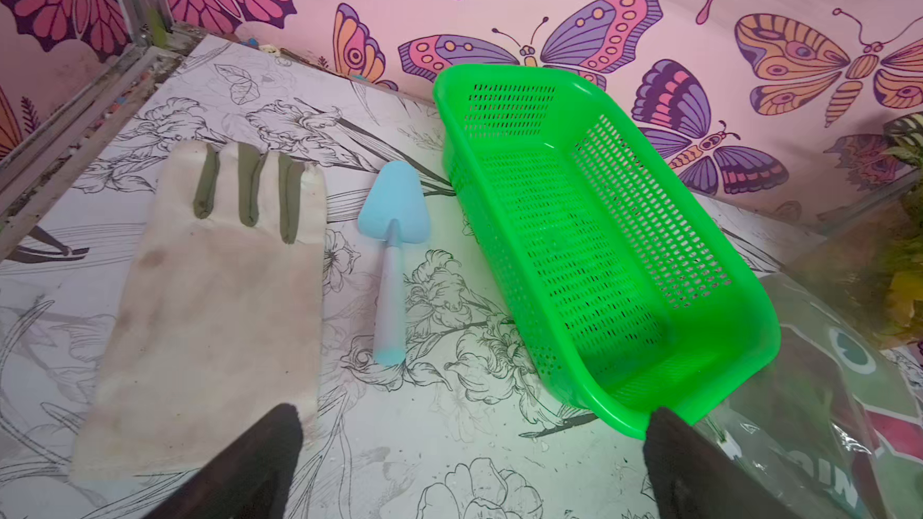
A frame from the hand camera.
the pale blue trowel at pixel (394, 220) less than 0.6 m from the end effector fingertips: Yes.
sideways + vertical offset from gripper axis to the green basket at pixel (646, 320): Right 0.200 m; down 0.189 m.
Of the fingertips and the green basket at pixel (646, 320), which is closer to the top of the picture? The green basket at pixel (646, 320).
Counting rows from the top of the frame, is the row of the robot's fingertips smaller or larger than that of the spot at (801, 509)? Smaller.
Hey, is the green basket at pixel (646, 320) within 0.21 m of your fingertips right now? No.
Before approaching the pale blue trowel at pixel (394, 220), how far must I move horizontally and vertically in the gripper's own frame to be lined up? Left 0.081 m; down 0.070 m.
